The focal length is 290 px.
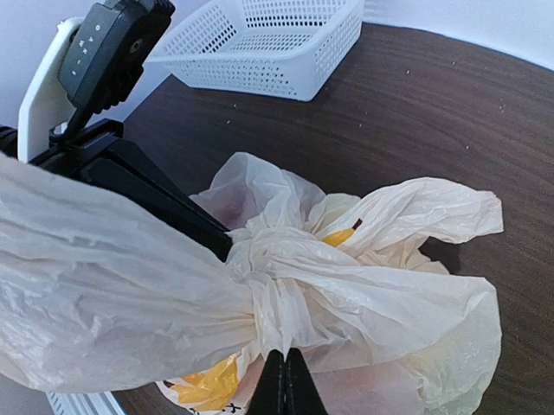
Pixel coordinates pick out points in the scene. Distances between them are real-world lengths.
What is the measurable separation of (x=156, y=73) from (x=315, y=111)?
447 mm

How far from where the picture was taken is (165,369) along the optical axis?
0.277 feet

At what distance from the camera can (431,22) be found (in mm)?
399

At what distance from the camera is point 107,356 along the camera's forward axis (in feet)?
0.23

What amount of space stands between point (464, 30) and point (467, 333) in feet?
1.59

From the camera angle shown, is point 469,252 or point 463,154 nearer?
point 469,252

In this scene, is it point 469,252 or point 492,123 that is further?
point 492,123

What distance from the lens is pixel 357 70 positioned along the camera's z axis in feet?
1.29

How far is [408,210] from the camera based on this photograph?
0.443 feet

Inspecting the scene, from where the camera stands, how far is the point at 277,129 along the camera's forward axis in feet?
1.24

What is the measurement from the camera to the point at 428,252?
0.24m

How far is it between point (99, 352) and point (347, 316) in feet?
0.31

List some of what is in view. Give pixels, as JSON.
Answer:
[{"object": "rounded fruit", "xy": [338, 235]}]

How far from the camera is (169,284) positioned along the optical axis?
0.294ft

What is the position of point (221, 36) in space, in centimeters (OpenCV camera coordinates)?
(-12.5, -35.2, 53.3)

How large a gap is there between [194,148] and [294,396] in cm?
39.9

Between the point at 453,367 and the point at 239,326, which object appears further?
the point at 453,367

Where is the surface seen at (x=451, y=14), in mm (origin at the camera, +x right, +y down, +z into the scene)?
(286, -323, 363)
